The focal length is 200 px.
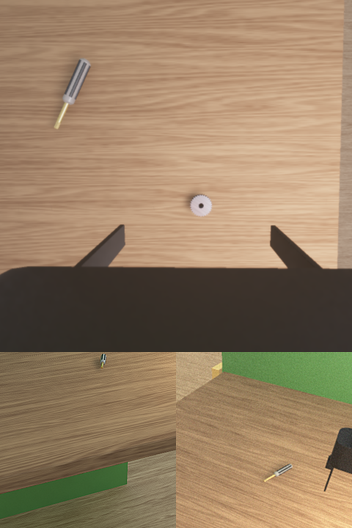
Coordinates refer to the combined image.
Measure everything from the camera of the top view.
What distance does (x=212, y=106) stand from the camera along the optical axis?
0.959 feet

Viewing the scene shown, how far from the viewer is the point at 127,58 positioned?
0.989 ft

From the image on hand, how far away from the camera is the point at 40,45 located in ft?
1.03

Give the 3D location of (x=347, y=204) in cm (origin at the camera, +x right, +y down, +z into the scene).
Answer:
(107.3, 17.8, 112.6)

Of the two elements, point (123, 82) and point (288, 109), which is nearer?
point (288, 109)

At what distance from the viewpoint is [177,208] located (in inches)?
12.09

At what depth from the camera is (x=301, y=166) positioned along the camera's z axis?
0.930ft

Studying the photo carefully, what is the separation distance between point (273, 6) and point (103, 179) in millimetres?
360

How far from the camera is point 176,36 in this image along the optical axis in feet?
0.96

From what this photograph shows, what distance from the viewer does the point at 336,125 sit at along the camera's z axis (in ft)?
0.90

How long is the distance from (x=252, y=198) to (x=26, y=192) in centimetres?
35.2

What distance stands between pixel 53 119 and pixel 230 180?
0.29 meters

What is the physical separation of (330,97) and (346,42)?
130.7 cm

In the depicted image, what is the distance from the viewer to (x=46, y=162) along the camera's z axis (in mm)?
324

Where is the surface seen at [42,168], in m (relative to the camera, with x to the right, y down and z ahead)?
(-0.203, -0.012, 0.325)
